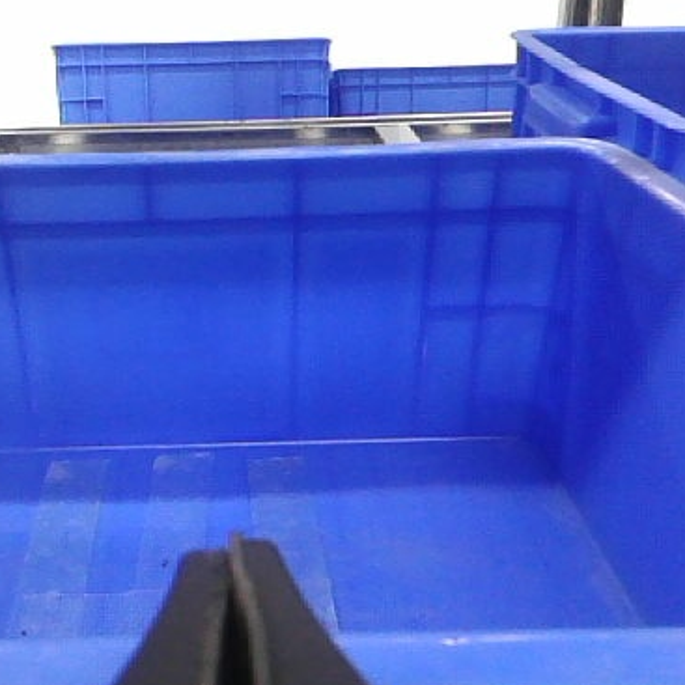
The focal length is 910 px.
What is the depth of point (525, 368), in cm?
45.5
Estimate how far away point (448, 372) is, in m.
0.456
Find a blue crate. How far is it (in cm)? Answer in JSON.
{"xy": [262, 77], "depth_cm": 123.3}
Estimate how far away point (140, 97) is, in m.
1.249
